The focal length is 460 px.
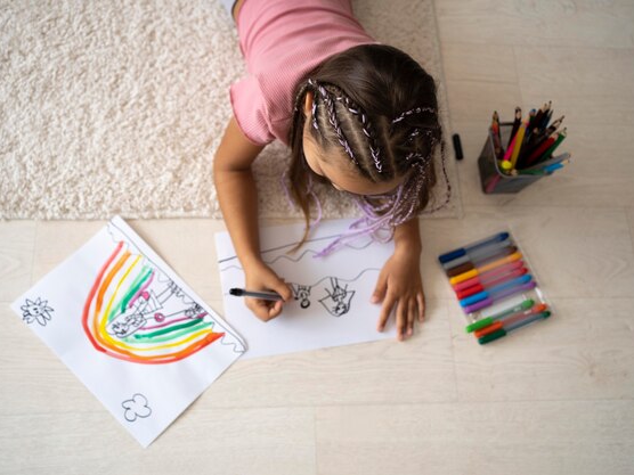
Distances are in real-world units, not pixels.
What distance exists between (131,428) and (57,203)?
0.34m

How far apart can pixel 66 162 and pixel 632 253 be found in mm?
901

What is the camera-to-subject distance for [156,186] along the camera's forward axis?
27.6 inches

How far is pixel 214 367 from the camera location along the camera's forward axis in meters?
0.64

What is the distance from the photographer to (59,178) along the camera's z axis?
0.69m

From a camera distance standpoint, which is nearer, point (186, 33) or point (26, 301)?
point (26, 301)

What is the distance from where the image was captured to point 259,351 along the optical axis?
25.4 inches

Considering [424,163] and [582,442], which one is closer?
[424,163]

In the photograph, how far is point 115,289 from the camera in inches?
25.9

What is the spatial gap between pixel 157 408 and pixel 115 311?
15cm

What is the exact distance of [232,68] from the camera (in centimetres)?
77

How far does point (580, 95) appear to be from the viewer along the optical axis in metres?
0.82

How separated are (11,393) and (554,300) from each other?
79cm

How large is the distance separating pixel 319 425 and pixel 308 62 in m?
0.48

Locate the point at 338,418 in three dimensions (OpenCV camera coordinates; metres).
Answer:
(0.03, 0.25, 0.64)

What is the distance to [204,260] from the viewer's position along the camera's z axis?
680 millimetres

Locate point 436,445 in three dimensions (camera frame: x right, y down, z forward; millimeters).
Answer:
(164, 288, 636)

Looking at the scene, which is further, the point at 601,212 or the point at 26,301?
the point at 601,212

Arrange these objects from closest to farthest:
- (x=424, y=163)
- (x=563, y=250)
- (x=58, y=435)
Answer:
(x=424, y=163)
(x=58, y=435)
(x=563, y=250)

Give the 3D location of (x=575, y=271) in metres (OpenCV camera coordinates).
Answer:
(0.40, 0.05, 0.72)

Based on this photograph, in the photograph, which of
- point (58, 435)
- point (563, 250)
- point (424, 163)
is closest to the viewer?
point (424, 163)

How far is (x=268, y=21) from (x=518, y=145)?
394mm

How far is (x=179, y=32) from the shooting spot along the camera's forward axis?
0.78m
